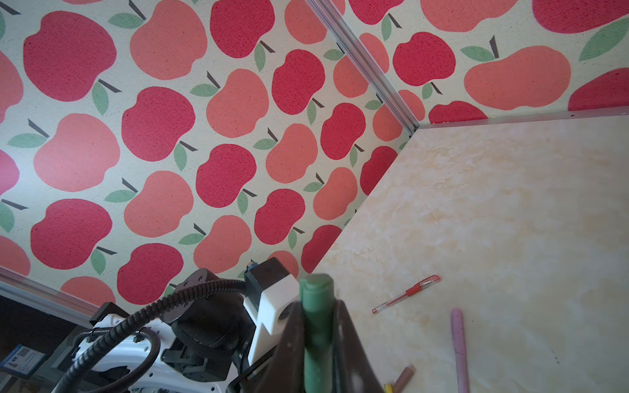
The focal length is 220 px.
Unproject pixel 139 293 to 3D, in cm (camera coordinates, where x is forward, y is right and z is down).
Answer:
(63.1, -51.2, 28.8)

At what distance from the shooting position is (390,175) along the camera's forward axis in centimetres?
71.3

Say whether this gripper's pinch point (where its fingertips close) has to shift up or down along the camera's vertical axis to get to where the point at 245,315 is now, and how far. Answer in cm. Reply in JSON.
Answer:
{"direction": "down", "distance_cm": 9.1}

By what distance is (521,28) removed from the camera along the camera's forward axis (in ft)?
1.275

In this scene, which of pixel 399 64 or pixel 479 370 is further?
pixel 399 64

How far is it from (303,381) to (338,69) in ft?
2.487

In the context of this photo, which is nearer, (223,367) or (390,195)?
(223,367)

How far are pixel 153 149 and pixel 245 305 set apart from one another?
56.4 cm

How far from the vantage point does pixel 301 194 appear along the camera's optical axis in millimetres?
730

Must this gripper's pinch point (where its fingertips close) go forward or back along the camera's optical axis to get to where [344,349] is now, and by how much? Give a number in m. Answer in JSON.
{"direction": "back", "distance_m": 0.028}

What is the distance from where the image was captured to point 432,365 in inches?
13.25

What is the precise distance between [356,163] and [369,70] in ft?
0.941

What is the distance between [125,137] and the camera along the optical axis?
554mm

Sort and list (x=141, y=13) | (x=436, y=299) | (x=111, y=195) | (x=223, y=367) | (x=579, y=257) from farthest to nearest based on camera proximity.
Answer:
1. (x=111, y=195)
2. (x=141, y=13)
3. (x=436, y=299)
4. (x=579, y=257)
5. (x=223, y=367)

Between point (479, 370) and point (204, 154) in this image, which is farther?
point (204, 154)

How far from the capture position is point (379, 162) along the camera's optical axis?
2.652 feet

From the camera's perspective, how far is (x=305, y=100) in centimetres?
68.6

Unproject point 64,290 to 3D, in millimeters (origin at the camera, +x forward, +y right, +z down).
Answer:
(574, -660, 253)

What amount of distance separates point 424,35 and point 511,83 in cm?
21.5

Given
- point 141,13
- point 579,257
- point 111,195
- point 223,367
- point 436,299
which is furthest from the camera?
point 111,195

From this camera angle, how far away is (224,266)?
69.1cm

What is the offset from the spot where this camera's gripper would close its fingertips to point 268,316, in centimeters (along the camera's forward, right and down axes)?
(7.3, -3.7, 4.2)

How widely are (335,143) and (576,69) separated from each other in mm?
532

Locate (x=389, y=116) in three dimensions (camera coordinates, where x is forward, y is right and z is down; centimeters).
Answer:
(79.2, 25.6, -23.8)

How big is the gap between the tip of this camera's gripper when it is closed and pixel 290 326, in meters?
0.021

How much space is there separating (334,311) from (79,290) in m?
0.838

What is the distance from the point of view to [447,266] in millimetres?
410
